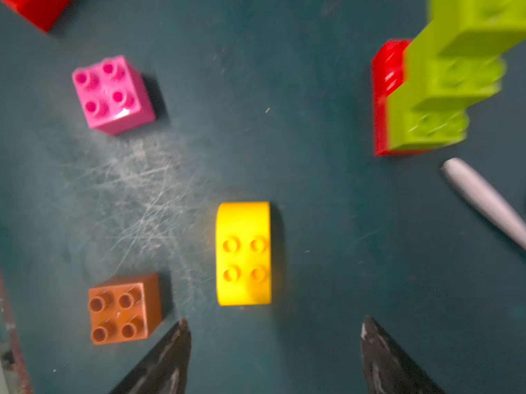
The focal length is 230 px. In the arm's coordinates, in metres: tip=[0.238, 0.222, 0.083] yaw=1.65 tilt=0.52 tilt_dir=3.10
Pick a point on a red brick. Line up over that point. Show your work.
Red brick: pixel (381, 107)
Going straight down, the gripper lands at: (265, 294)
Offset right in the picture ≈ 0.076 m
Offset up in the picture ≈ 0.114 m
Picture right, in the arm's axes = (cos(yaw), sin(yaw)) = (cos(1.65), sin(1.65)) = (-0.079, 0.997)
Picture up, in the arm's axes = (-sin(yaw), cos(yaw)) = (-0.997, -0.079)
Move = offset right * picture right + offset up * picture up = 0.076 * (-0.079, 0.997) + 0.114 * (-0.997, -0.079) = (-0.120, 0.067) m
Target = tip + move = (0.238, 0.222) + (-0.120, 0.067) = (0.118, 0.289) m
Distance to move = sqrt((-0.120)^2 + 0.067^2) = 0.137 m
Lined up before the move (within 0.02 m)? 0.137 >= 0.02, so no
